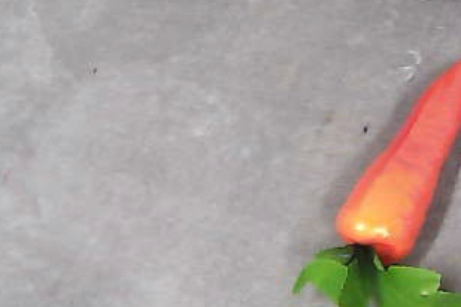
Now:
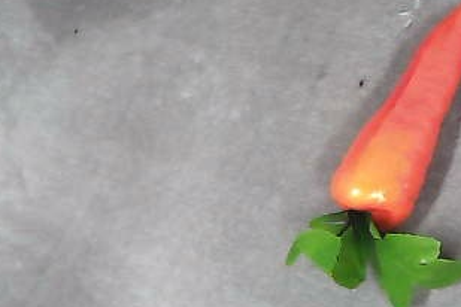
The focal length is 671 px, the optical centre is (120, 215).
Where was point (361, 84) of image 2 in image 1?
[365, 130]
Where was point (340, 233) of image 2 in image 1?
[346, 263]
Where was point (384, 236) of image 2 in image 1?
[387, 268]
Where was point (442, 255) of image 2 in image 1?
[442, 288]
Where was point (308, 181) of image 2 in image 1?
[313, 217]
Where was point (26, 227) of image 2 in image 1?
[38, 251]
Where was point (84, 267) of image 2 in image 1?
[94, 292]
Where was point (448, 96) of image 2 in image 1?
[447, 143]
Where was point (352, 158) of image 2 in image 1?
[358, 196]
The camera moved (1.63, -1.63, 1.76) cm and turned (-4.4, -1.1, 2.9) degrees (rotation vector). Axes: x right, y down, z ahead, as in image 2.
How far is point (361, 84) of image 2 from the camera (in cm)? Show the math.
Match in image 1: (365, 130)
Lens distortion: small
Without the rotation = (365, 130) rotated by (4.4, 1.1, -2.9) degrees = (377, 63)
Shift in y = 63 - 84 = -21 px
Pixels from centre = 63 - 215 = -152 px
Depth = (focal length * move down - pixels from centre * move ahead) / shift = (671 * (-1.63) - (-152) * 1.76) / (-21) = (-1093.73 - (-267.52)) / (-21) = -826.21 / (-21) = 39.3 cm
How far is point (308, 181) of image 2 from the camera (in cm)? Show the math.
Match in image 1: (313, 217)
Lens distortion: small
Without the rotation = (313, 217) rotated by (4.4, 1.1, -2.9) degrees = (326, 155)
Shift in y = 155 - 181 = -26 px
Pixels from centre = 155 - 215 = -60 px
Depth = (focal length * move down - pixels from centre * move ahead) / shift = (671 * (-1.63) - (-60) * 1.76) / (-26) = (-1093.73 - (-105.6)) / (-26) = -988.13 / (-26) = 38.0 cm
